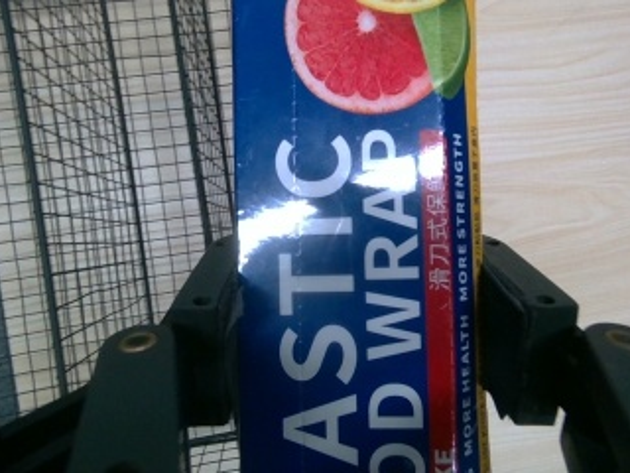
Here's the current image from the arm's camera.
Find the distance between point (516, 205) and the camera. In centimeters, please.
around 36.4 centimeters
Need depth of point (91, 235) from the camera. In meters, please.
around 0.328 meters
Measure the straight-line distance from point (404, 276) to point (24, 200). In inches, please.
around 13.4 inches
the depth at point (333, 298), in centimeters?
around 8.1 centimeters
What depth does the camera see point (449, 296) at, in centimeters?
around 8.1 centimeters
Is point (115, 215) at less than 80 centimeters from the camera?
yes
